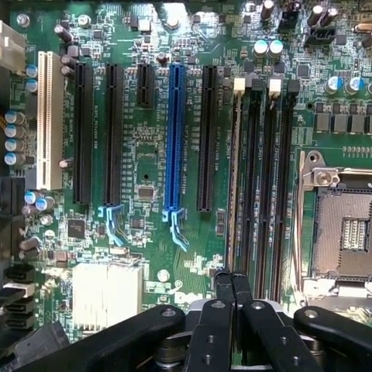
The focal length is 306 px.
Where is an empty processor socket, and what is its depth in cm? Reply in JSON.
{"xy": [355, 233], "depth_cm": 19.2}
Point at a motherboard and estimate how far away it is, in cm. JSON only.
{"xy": [149, 233], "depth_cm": 20.3}
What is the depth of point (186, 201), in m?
0.200
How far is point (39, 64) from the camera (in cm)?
18.5
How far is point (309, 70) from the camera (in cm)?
18.8
